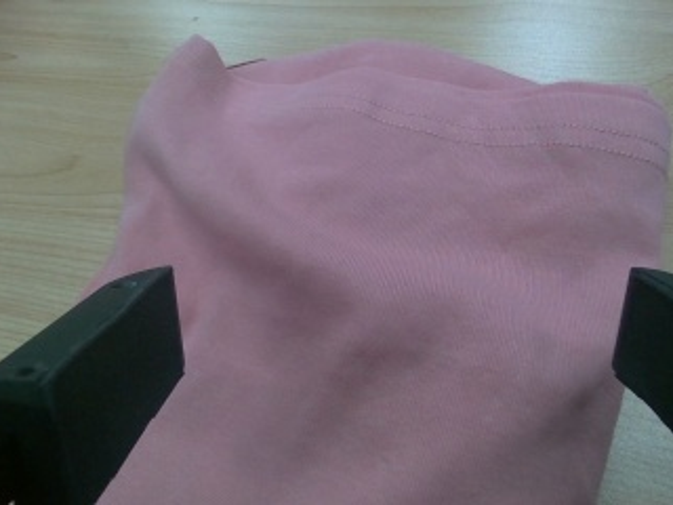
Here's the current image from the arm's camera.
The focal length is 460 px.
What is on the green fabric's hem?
The fabric is pink; its hem has stitching.
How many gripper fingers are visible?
Two gripper fingers are visible.
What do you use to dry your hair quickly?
A hair dryer.
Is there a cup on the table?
No, there's no cup in view.
Order point (99, 188) and point (196, 297) by distance to the camera: which is closest?
point (196, 297)
I need to know: is point (339, 81) nearer the camera than the cloth seen at (388, 306) is?
nope
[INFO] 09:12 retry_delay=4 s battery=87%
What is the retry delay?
4 s
